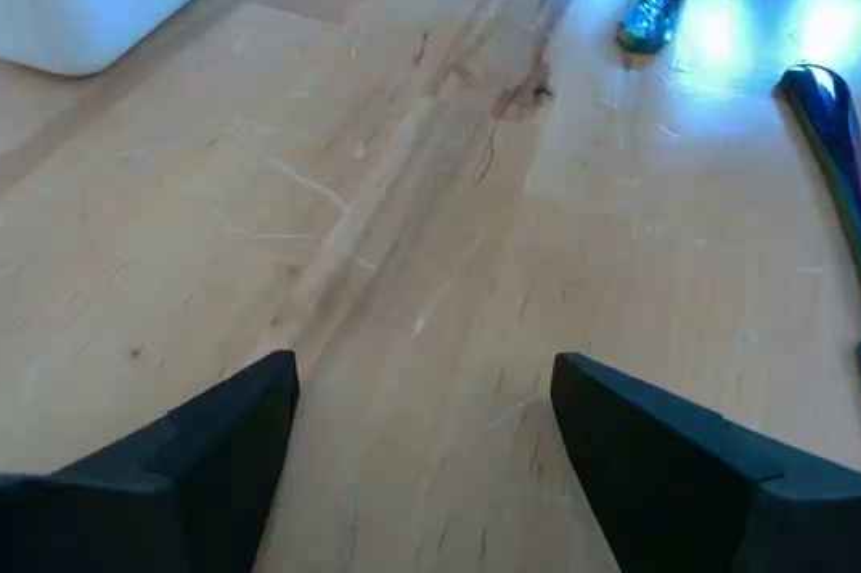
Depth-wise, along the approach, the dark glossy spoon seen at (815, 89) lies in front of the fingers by 4.0 inches.
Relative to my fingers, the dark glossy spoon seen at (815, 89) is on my right.
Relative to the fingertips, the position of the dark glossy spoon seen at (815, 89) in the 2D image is higher.
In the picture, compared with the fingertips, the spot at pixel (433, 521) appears lower.
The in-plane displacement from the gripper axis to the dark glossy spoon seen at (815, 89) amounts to 5.9 inches to the right and 2.4 inches up.
